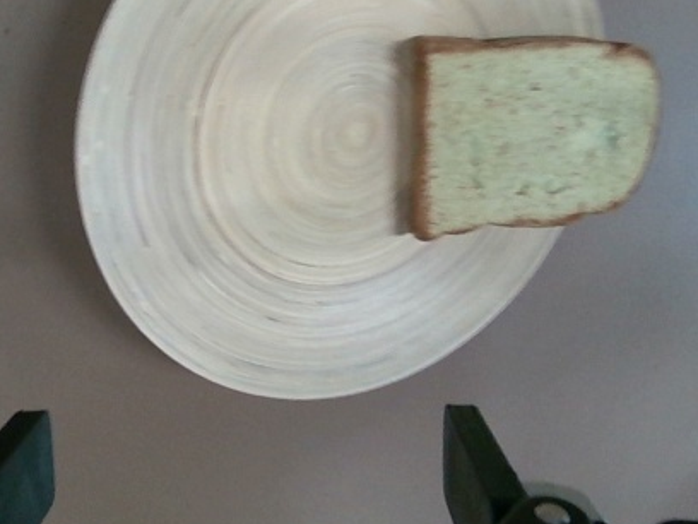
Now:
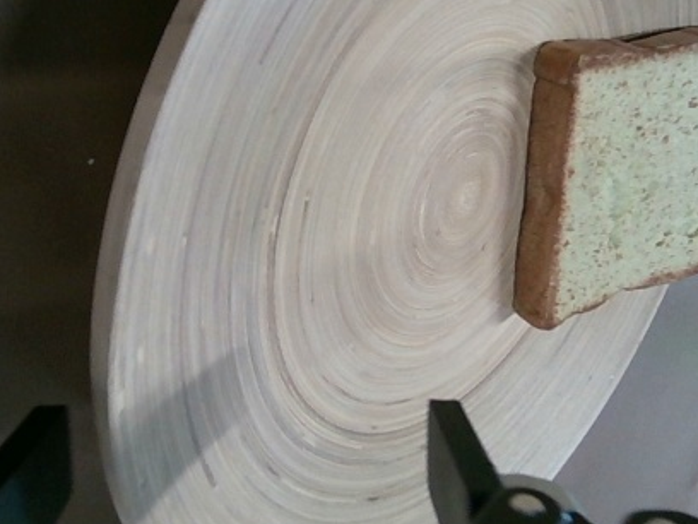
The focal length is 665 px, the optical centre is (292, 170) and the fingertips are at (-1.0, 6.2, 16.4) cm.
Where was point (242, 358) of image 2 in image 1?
[173, 184]
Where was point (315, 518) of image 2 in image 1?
[222, 307]
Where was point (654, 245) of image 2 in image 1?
[515, 193]
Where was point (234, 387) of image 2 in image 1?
[166, 198]
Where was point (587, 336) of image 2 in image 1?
[478, 266]
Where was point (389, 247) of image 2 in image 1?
[290, 152]
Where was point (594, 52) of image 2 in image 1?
[443, 42]
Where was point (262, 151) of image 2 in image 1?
[180, 63]
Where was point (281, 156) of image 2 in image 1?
[200, 72]
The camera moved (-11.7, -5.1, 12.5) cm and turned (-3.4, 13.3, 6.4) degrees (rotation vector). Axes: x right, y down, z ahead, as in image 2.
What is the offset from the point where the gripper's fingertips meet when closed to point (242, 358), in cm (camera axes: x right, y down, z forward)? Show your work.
Match in image 1: (173, 184)
Lens distortion: small
Corrected for the turn = (173, 184) rotated by (3.4, -13.3, -6.4) degrees = (4, 167)
Disparity in x = 4 - 242 = -238 px
Pixels from centre = 4 - 292 = -288 px
Depth = (focal length * move right - pixels from centre * move ahead) / disparity = (665 * (-11.7) - (-288) * 12.5) / (-238) = (-7780.5 - (-3600)) / (-238) = -4180.5 / (-238) = 17.6 cm
Right of the camera = (x - centre x) * depth / focal length = (242 - 292) * 17.6 / 665 = -1.3 cm
Down from the camera = (y - centre y) * depth / focal length = (358 - 170) * 17.6 / 665 = 5.0 cm
Offset = (right, down, depth) - fingertips = (-1.3, 5.0, 17.6) - (-1.0, 6.2, 16.4) = (-0.3, -1.2, 1.2) cm
Between the fingers? maybe
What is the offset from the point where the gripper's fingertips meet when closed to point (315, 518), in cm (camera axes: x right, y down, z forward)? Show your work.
Match in image 1: (222, 307)
Lens distortion: small
Corrected for the turn = (222, 307) rotated by (3.4, -13.3, -6.4) degrees = (76, 288)
Disparity in x = 76 - 315 = -239 px
Pixels from centre = 76 - 292 = -216 px
Depth = (focal length * move right - pixels from centre * move ahead) / disparity = (665 * (-11.7) - (-216) * 12.5) / (-239) = (-7780.5 - (-2700)) / (-239) = -5080.5 / (-239) = 21.3 cm
Right of the camera = (x - centre x) * depth / focal length = (315 - 292) * 21.3 / 665 = 0.7 cm
Down from the camera = (y - centre y) * depth / focal length = (518 - 170) * 21.3 / 665 = 11.1 cm
Offset = (right, down, depth) - fingertips = (0.7, 11.1, 21.3) - (-1.0, 6.2, 16.4) = (1.7, 4.9, 4.9) cm
Between the fingers? no
